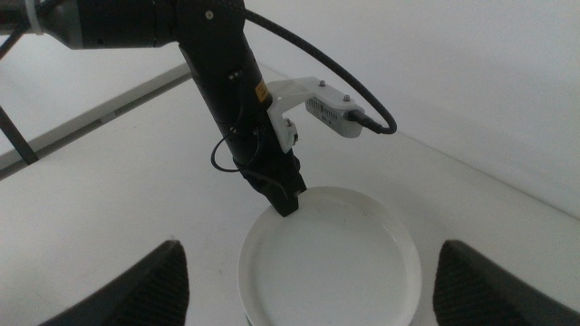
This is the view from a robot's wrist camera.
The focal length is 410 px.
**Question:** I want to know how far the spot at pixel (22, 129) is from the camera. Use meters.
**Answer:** Estimated at 0.722 m.

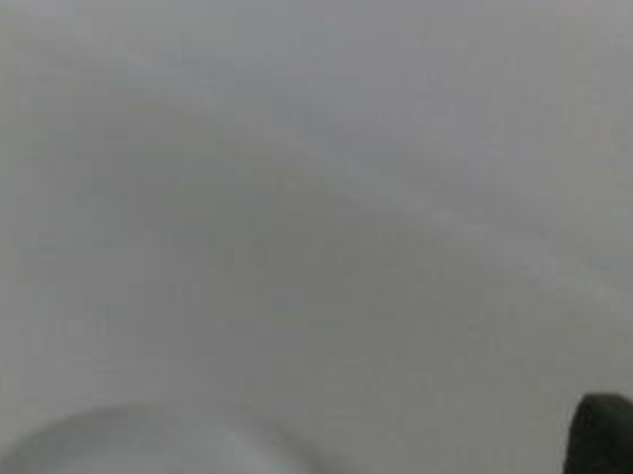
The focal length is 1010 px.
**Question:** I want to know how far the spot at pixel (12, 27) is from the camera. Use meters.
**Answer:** Estimated at 0.785 m.

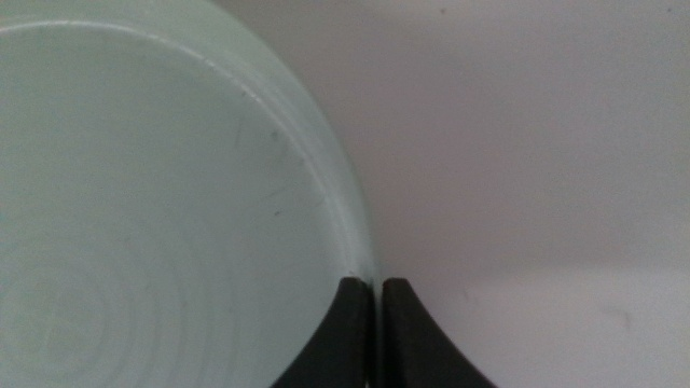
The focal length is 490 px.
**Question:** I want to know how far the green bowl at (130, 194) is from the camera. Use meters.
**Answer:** Estimated at 0.136 m.

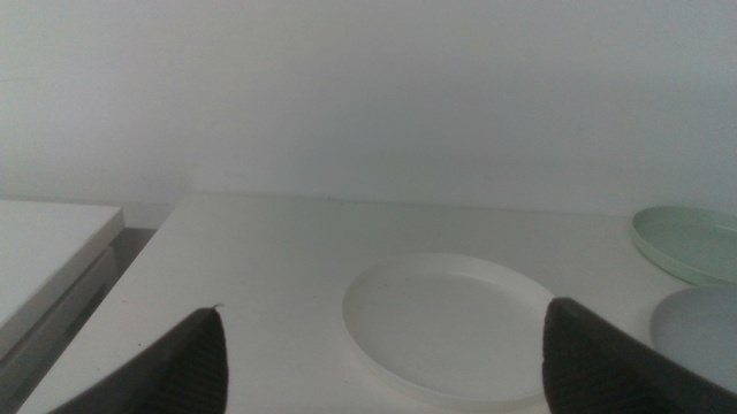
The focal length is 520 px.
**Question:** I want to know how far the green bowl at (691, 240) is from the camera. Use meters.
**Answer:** Estimated at 0.612 m.

